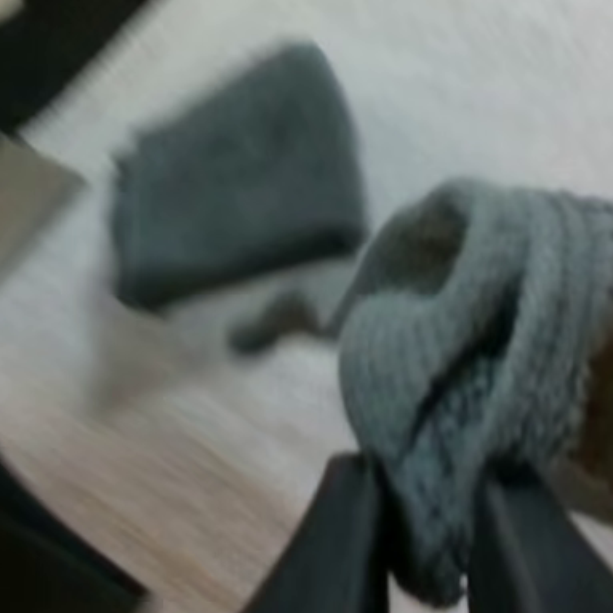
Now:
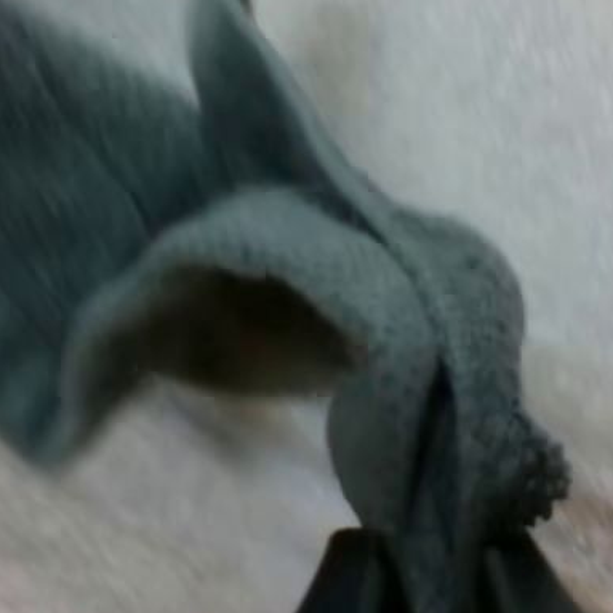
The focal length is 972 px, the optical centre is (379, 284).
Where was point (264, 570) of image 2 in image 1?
out of view
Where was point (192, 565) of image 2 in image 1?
out of view
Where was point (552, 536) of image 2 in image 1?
out of view
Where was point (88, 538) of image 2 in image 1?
out of view
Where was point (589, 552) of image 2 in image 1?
out of view
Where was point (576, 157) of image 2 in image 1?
out of view
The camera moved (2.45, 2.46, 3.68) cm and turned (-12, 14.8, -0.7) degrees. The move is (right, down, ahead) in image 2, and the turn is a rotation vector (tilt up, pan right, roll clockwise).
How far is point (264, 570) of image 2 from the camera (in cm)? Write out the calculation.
In image 1: out of view, so can't triangulate
Estimated depth ≈ 36.6 cm
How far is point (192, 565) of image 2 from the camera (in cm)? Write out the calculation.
In image 1: out of view, so can't triangulate
Estimated depth ≈ 36.7 cm
